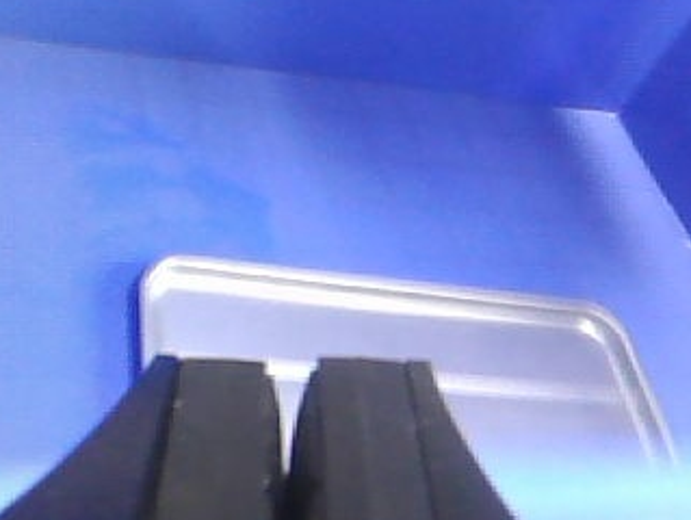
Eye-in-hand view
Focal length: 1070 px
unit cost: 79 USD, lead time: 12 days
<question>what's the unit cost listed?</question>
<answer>The unit cost is 79 USD.</answer>
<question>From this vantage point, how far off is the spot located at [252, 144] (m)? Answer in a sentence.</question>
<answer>The range from the camera to the spot located at [252, 144] is 0.506 meters.</answer>
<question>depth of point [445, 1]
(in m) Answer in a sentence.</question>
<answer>Relative to the camera, point [445, 1] sits at a depth of 0.541 meters.</answer>
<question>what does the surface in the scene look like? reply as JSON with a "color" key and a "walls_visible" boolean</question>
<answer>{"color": "blue", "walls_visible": true}</answer>
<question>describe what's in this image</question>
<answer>A shiny metal tray with rounded corners lies in a blue walled area, with dark gripper fingers in front of it.</answer>
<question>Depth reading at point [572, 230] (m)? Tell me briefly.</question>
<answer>Point [572, 230] has a depth from the camera of 0.558 meters.</answer>
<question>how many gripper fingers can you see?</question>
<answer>Two fingers</answer>
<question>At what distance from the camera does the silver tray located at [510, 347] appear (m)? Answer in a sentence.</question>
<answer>The silver tray located at [510, 347] appears at a camera distance of 0.484 meters.</answer>
